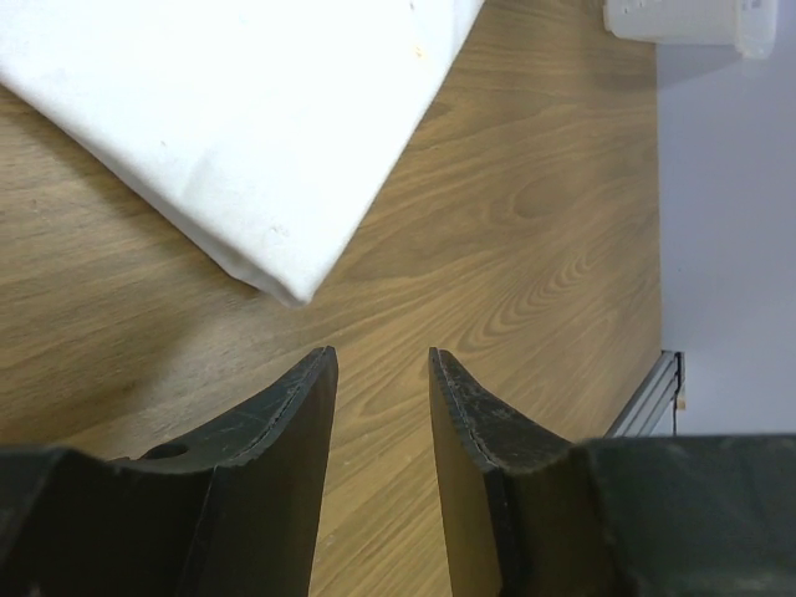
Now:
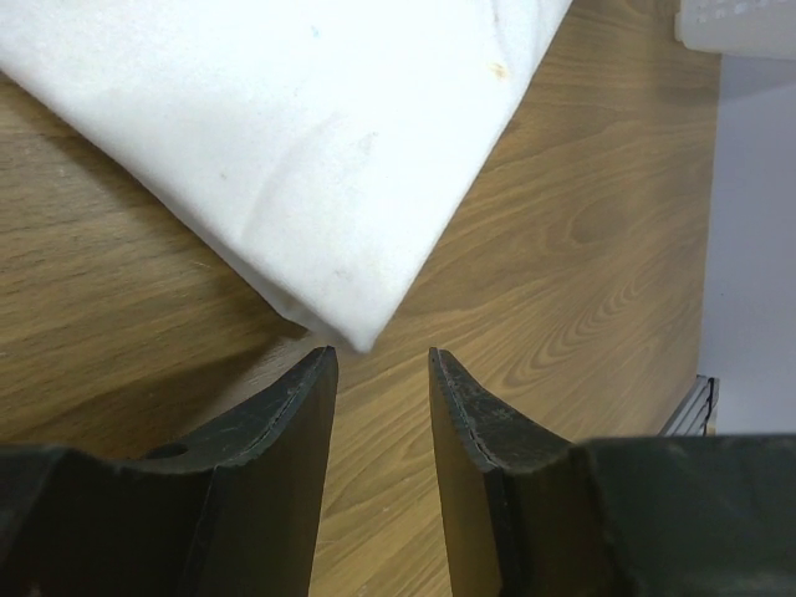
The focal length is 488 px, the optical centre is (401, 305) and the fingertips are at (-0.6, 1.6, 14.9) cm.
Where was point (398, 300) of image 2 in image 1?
[336, 255]
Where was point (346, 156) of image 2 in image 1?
[278, 128]
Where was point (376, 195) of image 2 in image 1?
[308, 163]
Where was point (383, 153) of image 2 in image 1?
[312, 126]
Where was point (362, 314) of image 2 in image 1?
[300, 265]
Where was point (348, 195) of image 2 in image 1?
[282, 162]
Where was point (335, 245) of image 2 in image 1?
[271, 205]
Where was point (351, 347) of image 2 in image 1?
[291, 295]
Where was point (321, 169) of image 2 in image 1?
[255, 139]
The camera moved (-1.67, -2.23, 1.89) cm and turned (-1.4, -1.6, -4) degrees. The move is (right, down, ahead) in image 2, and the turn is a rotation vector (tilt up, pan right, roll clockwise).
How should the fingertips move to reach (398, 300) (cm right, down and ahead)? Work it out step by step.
In image 1: (336, 255)
Lens distortion: small
With the camera's turn undone = (336, 255) rotated by (1.4, 1.6, 4) degrees = (354, 239)
Parallax in y = 239 − 300 = -61 px
Pixels from centre = 239 − 305 = -66 px
Depth = (focal length × move down − pixels from centre × move ahead) / parallax = (488 × (-2.23) − (-66) × 1.89) / (-61) = (-1088.24 − (-124.74)) / (-61) = -963.5 / (-61) = 15.8 cm
Right of the camera = (x − centre x) × depth / focal length = (398 − 401) × 15.8 / 488 = -0.1 cm
Down from the camera = (y − centre y) × depth / focal length = (300 − 305) × 15.8 / 488 = -0.2 cm
From the fingertips = (right, down, depth) − fingertips = (-0.1, -0.2, 15.8) − (-0.6, 1.6, 14.9) = (0.5, -1.8, 0.9) cm
Is that point where the fingertips would close? no
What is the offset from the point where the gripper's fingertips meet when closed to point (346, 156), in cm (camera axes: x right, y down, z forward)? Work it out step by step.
In image 1: (278, 128)
Lens distortion: small
With the camera's turn undone = (278, 128) rotated by (1.4, 1.6, 4) degrees = (304, 108)
Parallax in y = 108 − 156 = -48 px
Pixels from centre = 108 − 305 = -197 px
Depth = (focal length × move down − pixels from centre × move ahead) / parallax = (488 × (-2.23) − (-197) × 1.89) / (-48) = (-1088.24 − (-372.33)) / (-48) = -715.91 / (-48) = 14.9 cm
Right of the camera = (x − centre x) × depth / focal length = (346 − 401) × 14.9 / 488 = -1.7 cm
Down from the camera = (y − centre y) × depth / focal length = (156 − 305) × 14.9 / 488 = -4.5 cm
From the fingertips = (right, down, depth) − fingertips = (-1.7, -4.5, 14.9) − (-0.6, 1.6, 14.9) = (-1.1, -6.1, 0.0) cm
Is that point where the fingertips would close? no
